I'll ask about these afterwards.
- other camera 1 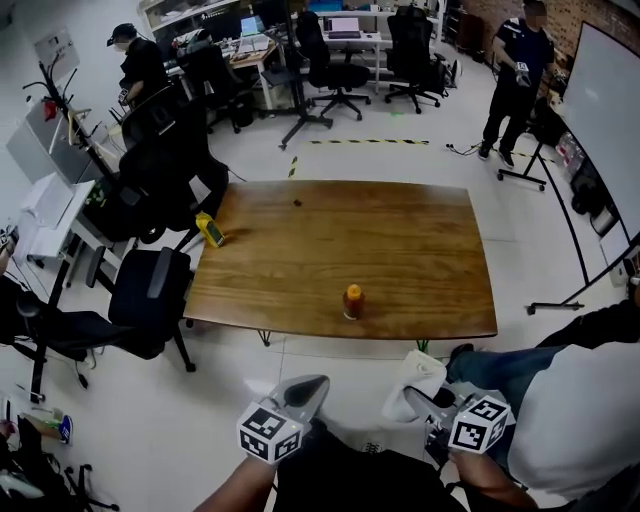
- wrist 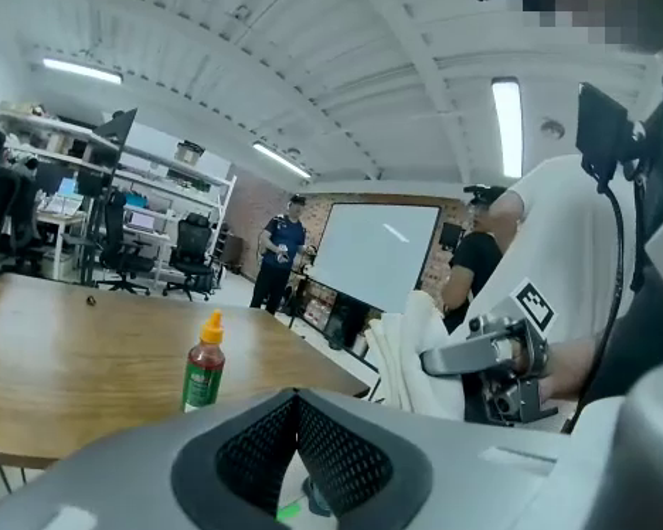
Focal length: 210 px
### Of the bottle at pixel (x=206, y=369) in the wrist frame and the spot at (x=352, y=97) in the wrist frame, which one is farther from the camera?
The spot at (x=352, y=97) in the wrist frame

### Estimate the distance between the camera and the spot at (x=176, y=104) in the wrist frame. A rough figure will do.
245 cm

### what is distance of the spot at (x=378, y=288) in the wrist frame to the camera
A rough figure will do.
175 cm

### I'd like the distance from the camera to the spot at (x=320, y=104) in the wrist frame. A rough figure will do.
251 cm

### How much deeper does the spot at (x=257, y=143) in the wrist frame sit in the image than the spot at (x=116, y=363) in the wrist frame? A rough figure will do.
279 cm

